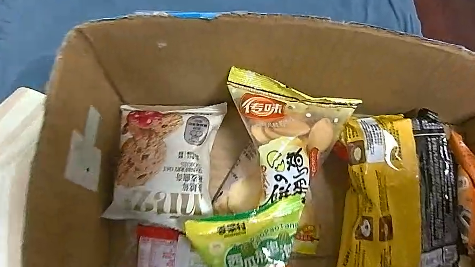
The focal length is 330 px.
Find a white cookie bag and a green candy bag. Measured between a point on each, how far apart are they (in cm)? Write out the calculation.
White cookie bag: at (167, 161), depth ≈ 21.9 cm
Green candy bag: at (250, 261), depth ≈ 20.4 cm
Gap in the image plane ≈ 8.4 cm
Depth gap = 21.9 - 20.4 = 1.5 cm
Distance = sqrt(gap in the image plane^2 + depth gap^2) = sqrt(8.4^2 + 1.5^2) = 8.5 cm
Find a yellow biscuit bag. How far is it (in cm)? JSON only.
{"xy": [288, 132], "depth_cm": 20.4}
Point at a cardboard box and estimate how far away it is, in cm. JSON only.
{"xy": [153, 46], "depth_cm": 17.6}
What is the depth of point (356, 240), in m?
0.21
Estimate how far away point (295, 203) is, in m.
0.21
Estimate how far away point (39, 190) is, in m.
0.14
